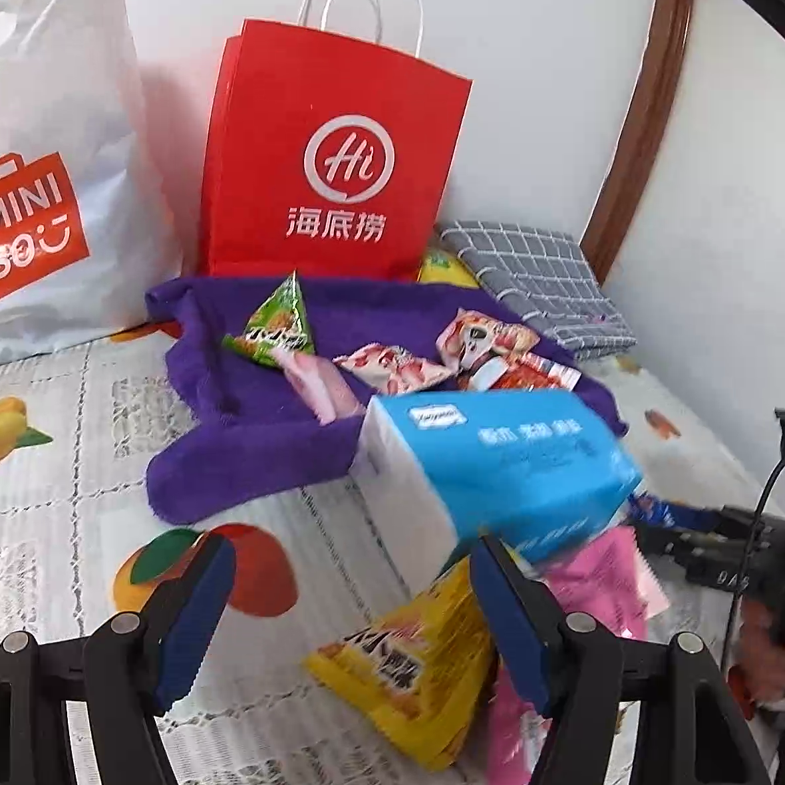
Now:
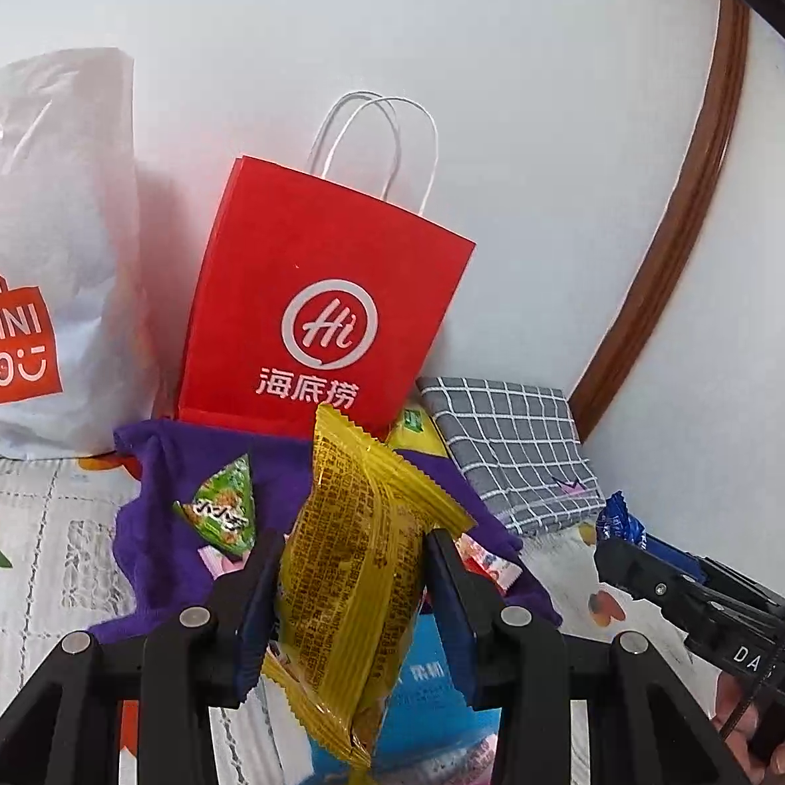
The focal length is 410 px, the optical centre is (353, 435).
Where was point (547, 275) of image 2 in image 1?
[539, 122]
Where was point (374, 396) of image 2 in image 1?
[401, 226]
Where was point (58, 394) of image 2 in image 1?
[86, 259]
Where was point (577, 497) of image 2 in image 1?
[609, 328]
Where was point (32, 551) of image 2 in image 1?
[74, 420]
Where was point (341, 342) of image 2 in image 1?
[363, 174]
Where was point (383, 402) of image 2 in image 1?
[411, 232]
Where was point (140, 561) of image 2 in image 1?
[203, 379]
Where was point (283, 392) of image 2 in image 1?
[312, 231]
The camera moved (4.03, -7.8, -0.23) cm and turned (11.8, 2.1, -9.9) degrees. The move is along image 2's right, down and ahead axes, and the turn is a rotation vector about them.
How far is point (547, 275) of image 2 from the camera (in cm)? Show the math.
In image 1: (539, 122)
Lens distortion: too large to triangulate
Depth ≈ 52.3 cm
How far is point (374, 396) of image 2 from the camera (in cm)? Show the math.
In image 1: (401, 226)
Lens distortion: too large to triangulate
Depth ≈ 40.4 cm
